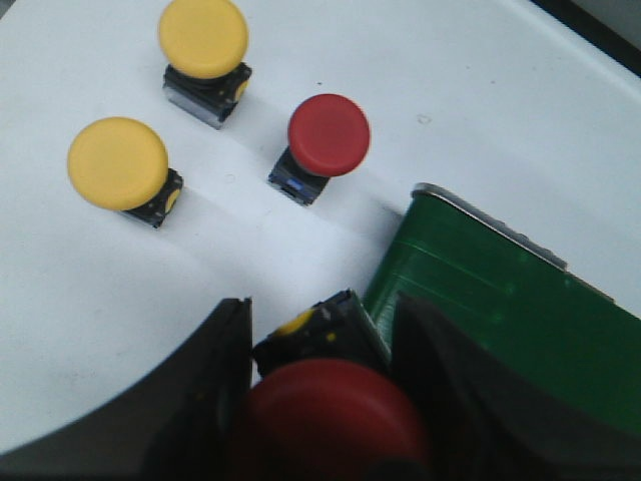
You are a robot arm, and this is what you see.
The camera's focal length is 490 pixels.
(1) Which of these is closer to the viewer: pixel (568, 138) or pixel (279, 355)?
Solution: Pixel (279, 355)
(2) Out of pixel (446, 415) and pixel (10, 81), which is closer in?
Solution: Pixel (446, 415)
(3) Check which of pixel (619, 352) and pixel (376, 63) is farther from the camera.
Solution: Pixel (376, 63)
